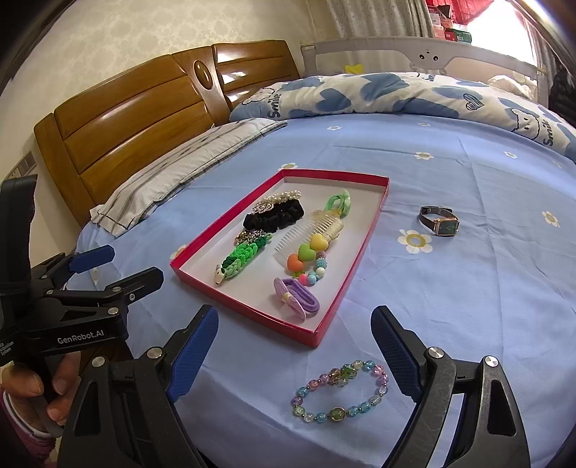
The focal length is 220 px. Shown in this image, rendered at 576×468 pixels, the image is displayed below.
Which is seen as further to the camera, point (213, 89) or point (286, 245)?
point (213, 89)

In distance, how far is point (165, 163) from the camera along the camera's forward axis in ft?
2.066

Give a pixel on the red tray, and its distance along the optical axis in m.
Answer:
(319, 336), 0.168 m

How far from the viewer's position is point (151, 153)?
76.3 cm

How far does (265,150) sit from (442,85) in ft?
2.622

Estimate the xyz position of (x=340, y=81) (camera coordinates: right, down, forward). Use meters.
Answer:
(0.209, -0.721, 0.752)

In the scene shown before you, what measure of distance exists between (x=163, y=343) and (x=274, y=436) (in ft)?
0.514

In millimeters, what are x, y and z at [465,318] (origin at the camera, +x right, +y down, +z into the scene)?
(163, 67, 154)

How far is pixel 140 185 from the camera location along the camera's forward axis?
497mm

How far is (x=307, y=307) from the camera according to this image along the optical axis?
0.632 ft

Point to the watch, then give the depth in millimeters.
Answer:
[439,221], 235 millimeters

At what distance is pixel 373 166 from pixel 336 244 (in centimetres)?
24.3

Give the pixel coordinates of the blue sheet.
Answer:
[467, 287]

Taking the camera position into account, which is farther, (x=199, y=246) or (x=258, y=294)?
(x=199, y=246)

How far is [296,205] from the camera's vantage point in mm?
320

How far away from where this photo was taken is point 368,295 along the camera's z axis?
20.4 cm

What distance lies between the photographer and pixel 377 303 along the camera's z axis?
0.639 ft

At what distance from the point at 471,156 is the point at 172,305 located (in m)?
0.665

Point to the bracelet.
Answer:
(340, 390)

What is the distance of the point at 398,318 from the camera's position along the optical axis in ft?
0.582

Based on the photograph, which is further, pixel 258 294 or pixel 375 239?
pixel 375 239
